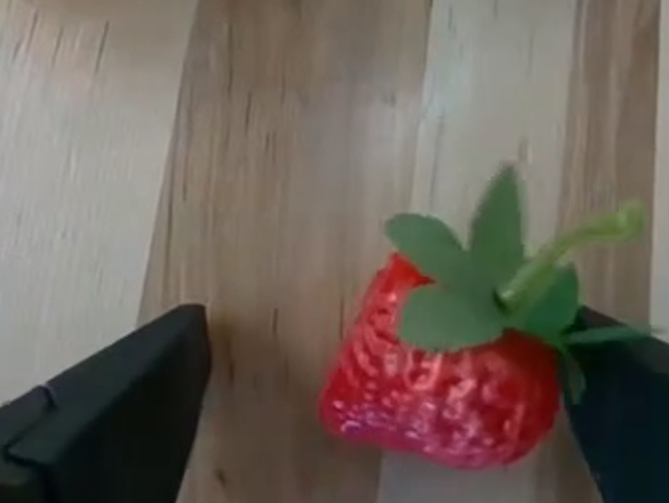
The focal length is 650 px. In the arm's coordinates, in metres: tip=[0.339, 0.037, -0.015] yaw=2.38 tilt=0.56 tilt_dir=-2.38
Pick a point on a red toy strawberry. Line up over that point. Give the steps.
Red toy strawberry: pixel (443, 389)
Where the gripper would land: (395, 340)
Error right in the picture ≈ 0.003 m
Error up in the picture ≈ -0.008 m
Picture right, in the arm's axes = (cos(yaw), sin(yaw)) = (cos(2.38), sin(2.38)) = (-0.724, 0.690)
Picture up, in the arm's axes = (-sin(yaw), cos(yaw)) = (-0.690, -0.724)
Move = error right * picture right + error up * picture up = 0.003 * (-0.724, 0.690) + (-0.008) * (-0.690, -0.724) = (0.003, 0.008) m
Target = tip + move = (0.339, 0.037) + (0.003, 0.008) = (0.342, 0.045) m
Distance to move = sqrt(0.003^2 + 0.008^2) = 0.009 m
Already lined up (within 0.02 m)? 0.009 < 0.02, so yes
